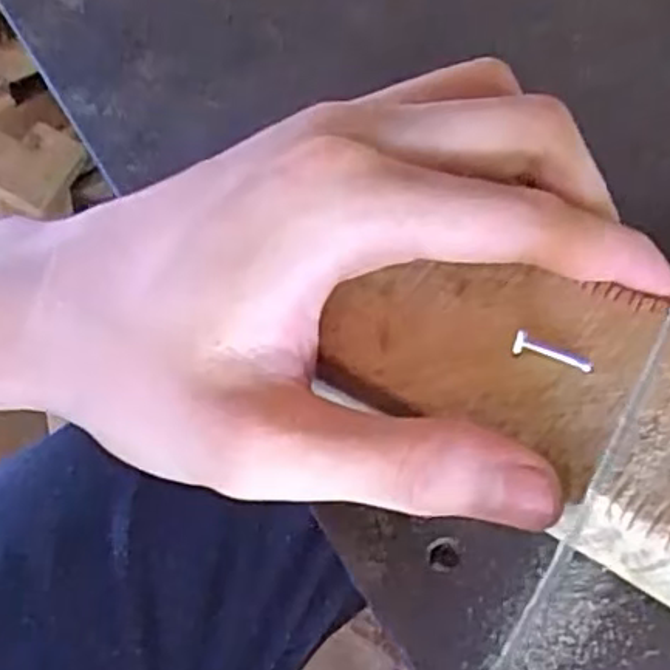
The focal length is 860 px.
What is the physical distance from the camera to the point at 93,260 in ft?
0.643

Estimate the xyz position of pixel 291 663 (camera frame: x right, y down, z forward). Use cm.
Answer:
(-1.8, 14.6, 38.0)

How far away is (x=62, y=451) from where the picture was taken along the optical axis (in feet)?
1.334

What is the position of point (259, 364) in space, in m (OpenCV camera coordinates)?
(-0.015, 0.006, 0.178)

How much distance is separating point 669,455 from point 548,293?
4.7 cm

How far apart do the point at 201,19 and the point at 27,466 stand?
0.705 ft

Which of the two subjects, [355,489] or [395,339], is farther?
[395,339]

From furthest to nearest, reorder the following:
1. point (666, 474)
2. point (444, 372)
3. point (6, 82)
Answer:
point (6, 82), point (444, 372), point (666, 474)

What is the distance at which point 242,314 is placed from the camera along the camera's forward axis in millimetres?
177

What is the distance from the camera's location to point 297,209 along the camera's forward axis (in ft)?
0.571

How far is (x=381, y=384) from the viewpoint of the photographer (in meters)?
0.188

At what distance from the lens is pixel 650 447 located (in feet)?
0.547

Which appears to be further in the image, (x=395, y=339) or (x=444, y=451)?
(x=395, y=339)

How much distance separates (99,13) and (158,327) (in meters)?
0.191

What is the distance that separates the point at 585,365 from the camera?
179mm

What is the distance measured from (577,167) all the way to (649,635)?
10.5 centimetres

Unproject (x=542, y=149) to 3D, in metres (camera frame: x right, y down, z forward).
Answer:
(0.047, -0.042, 0.193)

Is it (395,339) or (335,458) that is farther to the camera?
(395,339)

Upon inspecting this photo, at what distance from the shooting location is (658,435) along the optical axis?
168 mm

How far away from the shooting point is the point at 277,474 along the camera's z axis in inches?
6.77

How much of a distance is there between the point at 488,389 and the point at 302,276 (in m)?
0.046

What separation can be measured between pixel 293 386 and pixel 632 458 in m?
0.070

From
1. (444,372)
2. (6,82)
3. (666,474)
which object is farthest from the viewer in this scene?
(6,82)
